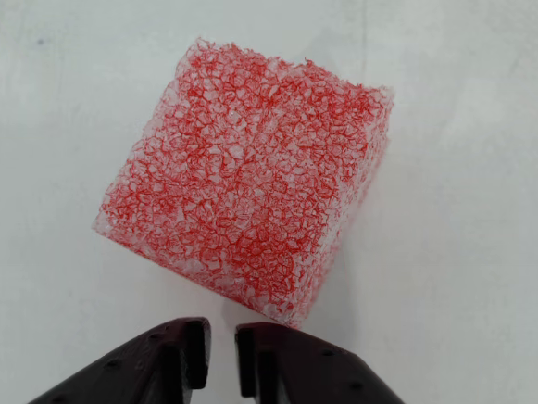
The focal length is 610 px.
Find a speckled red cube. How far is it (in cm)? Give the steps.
Location: (240, 187)
Edges: (194, 280), (296, 65)
Size in pixels = √((296 - 194)² + (280 - 65)²) = 238 px
Physical size ≈ 5.0 cm
Distance = focal length × physical size / size in pixels = 610 × 5.0 / 238 = 12.8 cm
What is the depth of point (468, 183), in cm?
16.1
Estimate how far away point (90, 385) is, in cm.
8.6
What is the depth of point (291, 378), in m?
0.090
